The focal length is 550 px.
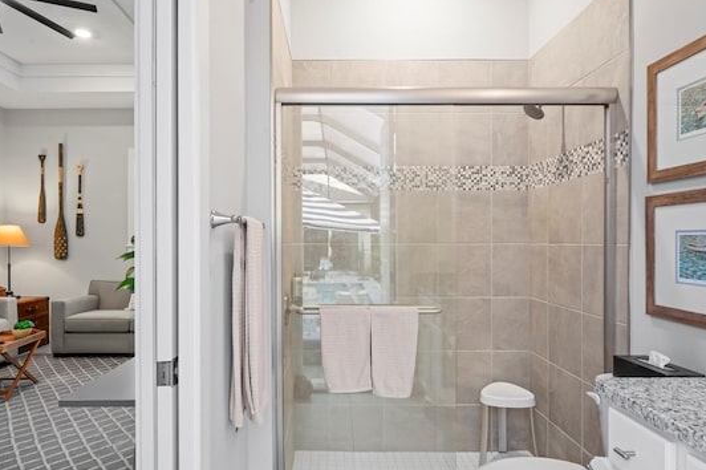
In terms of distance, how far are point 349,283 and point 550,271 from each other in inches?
43.8

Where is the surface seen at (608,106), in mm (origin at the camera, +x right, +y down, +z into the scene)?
(1071, -537, 2356)

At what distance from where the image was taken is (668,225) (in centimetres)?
196

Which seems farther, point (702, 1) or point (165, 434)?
point (702, 1)

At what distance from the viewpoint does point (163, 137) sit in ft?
4.32

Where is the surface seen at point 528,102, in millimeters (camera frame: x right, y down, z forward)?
(745, -560, 2370)

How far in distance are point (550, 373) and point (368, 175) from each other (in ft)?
4.49

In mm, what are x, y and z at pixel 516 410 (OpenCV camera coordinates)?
(848, 912, 2859)

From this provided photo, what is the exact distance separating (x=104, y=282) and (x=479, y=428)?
2136 millimetres

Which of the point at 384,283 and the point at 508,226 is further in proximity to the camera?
the point at 508,226

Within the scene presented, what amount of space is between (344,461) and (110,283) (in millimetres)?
1630

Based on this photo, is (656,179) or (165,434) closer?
(165,434)

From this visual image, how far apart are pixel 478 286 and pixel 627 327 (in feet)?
2.18

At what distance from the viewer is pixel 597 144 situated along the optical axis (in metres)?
2.45

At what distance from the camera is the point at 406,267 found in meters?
2.32

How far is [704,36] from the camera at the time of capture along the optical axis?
5.79 feet

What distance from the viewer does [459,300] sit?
2.49 metres

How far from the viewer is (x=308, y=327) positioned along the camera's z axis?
7.62 feet

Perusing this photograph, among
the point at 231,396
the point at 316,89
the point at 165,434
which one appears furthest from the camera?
the point at 316,89

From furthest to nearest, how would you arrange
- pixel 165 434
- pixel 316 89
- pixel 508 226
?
pixel 508 226
pixel 316 89
pixel 165 434

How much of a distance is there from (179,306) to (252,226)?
466mm

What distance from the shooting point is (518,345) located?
282cm

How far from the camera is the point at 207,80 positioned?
1466mm
